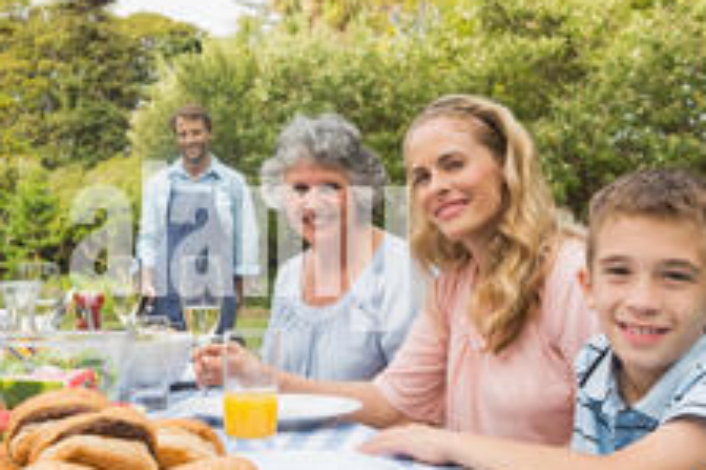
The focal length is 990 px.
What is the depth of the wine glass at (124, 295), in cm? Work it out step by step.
Opposite edges: (131, 255), (131, 324)
Real span ≈ 22.4 cm
Apparent span = 324 − 255 = 69 px
Distance = focal length × real span ÷ apparent span = 990 × 22.4 ÷ 69 = 321.4 cm
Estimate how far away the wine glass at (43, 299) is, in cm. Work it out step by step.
Opposite edges: (35, 259), (53, 329)
Real span ≈ 24.2 cm
Apparent span = √((53 − 35)² + (329 − 259)²) = 72 px
Distance = focal length × real span ÷ apparent span = 990 × 24.2 ÷ 72 = 332.8 cm
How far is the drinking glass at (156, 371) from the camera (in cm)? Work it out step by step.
Opposite edges: (155, 322), (155, 410)
Real span ≈ 22.2 cm
Apparent span = 410 − 322 = 88 px
Distance = focal length × real span ÷ apparent span = 990 × 22.2 ÷ 88 = 249.8 cm
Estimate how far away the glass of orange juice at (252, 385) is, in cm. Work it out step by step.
Opposite edges: (236, 338), (238, 443)
Real span ≈ 21.7 cm
Apparent span = √((238 − 236)² + (443 − 338)²) = 105 px
Distance = focal length × real span ÷ apparent span = 990 × 21.7 ÷ 105 = 204.6 cm
